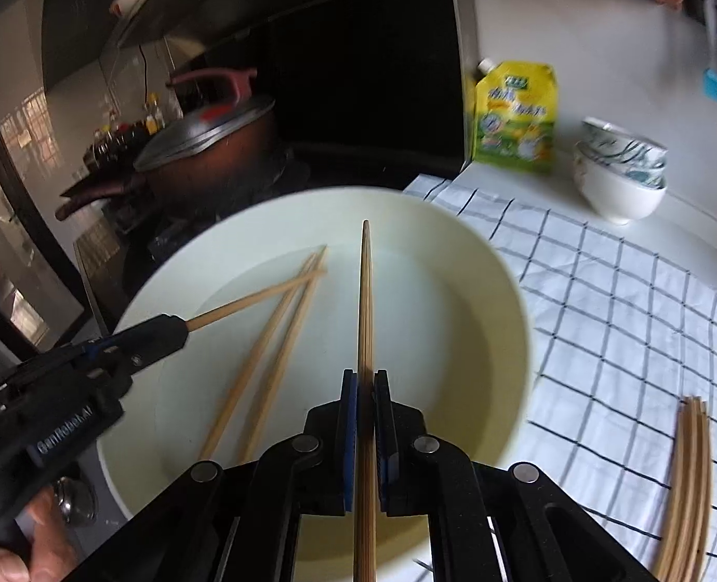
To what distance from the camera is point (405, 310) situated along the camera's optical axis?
0.238m

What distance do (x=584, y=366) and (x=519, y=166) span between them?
1.087 ft

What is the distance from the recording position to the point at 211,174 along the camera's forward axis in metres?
0.296

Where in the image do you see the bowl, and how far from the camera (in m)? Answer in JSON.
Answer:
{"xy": [512, 307], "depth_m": 0.163}

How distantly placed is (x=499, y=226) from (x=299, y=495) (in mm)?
328

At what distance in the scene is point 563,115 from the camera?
0.341 m

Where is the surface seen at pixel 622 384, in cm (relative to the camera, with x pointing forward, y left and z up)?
(17.8, -20.8, -7.0)

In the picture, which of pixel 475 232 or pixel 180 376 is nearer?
pixel 475 232

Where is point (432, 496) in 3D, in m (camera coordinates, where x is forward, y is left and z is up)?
(0.062, -0.017, -0.048)

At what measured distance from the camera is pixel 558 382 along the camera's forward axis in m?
0.196

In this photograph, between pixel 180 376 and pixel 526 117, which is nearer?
pixel 180 376

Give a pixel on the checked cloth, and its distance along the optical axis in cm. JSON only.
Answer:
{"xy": [621, 292], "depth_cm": 23.4}

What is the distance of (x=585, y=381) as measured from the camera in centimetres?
19.0

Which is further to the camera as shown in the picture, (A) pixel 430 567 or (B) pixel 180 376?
(B) pixel 180 376

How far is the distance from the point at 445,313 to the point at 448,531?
0.191 meters

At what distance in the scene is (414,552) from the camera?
0.086m

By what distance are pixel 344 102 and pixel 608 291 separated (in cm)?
48.6

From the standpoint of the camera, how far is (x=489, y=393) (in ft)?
0.588

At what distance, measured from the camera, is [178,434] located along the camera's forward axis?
0.191m
